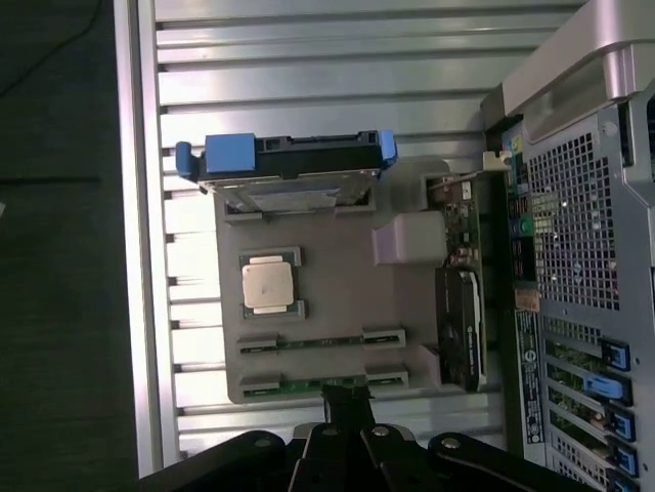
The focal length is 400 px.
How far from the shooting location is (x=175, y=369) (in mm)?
370

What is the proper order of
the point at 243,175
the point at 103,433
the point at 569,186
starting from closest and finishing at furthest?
the point at 243,175
the point at 569,186
the point at 103,433

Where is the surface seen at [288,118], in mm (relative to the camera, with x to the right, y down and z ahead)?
(-36, -124, 377)

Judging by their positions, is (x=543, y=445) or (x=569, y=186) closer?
(x=569, y=186)

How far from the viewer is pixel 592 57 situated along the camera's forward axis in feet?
0.750

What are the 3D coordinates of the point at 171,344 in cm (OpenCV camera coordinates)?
(-14.3, 8.7, 36.9)

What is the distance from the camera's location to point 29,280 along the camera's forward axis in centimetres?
119.7

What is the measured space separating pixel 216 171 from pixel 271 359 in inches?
8.01

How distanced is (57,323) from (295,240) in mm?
1155

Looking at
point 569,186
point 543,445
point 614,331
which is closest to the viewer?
point 614,331

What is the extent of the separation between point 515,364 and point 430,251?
0.199 m

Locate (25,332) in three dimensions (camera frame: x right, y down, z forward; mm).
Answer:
(-902, 245, 1191)

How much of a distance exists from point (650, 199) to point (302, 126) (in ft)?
0.887

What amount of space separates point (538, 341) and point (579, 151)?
0.178 metres

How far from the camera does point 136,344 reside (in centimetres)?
36.8

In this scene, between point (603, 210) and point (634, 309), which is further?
point (603, 210)

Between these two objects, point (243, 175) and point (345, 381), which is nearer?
point (243, 175)

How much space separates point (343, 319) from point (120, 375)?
1.077m

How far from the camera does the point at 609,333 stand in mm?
244

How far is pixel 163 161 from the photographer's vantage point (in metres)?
0.373

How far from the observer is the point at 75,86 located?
1227mm

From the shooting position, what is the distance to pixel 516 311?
0.359 m

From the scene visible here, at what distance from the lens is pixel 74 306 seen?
1193 mm
